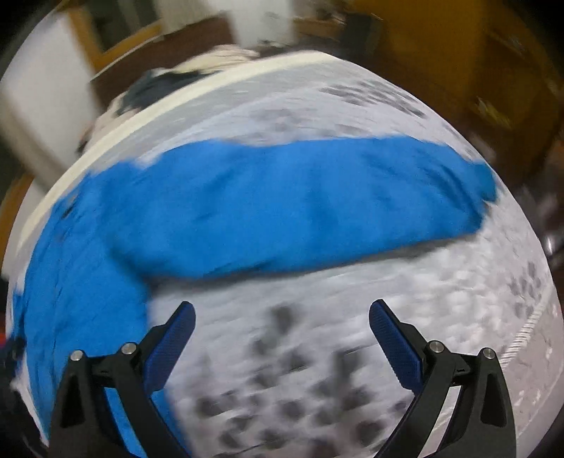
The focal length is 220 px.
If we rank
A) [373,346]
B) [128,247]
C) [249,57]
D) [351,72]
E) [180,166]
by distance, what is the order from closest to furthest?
[373,346]
[128,247]
[180,166]
[351,72]
[249,57]

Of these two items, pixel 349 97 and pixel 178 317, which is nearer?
pixel 178 317

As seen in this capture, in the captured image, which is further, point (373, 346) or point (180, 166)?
point (180, 166)

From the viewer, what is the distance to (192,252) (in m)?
0.171

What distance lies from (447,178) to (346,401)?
8.85 inches

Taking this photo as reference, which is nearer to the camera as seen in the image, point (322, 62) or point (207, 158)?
point (207, 158)

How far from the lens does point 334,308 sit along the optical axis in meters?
0.158

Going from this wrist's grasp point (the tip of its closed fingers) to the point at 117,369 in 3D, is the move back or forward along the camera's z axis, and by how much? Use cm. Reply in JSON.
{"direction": "back", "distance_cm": 8.2}

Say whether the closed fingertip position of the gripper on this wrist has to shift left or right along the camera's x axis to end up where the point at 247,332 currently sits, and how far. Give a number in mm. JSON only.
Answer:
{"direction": "left", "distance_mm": 29}

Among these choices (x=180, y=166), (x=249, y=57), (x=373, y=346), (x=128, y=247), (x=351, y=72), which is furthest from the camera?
(x=249, y=57)

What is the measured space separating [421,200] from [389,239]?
5.5 cm

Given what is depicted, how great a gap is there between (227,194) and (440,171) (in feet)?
0.720

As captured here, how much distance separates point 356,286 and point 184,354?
0.157m

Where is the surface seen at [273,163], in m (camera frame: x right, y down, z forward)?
(-0.009, -0.082, 0.221)

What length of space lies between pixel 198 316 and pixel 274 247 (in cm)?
9.0

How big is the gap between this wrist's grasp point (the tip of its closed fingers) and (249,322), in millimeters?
52

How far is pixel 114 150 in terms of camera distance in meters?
0.349

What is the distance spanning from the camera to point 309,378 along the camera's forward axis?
5.38 inches

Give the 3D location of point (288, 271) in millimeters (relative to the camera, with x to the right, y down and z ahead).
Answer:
(5, 25, 177)

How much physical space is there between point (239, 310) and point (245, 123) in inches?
10.16

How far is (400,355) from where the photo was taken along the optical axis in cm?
7.1

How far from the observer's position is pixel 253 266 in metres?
0.171

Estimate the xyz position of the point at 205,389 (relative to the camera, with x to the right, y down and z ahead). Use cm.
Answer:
(-6.4, 12.3, 14.0)

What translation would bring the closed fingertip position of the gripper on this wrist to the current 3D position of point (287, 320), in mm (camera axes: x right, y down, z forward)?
(3, 25, 30)

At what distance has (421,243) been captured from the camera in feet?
0.558

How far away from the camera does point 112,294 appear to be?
0.553 ft

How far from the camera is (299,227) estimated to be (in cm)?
18.0
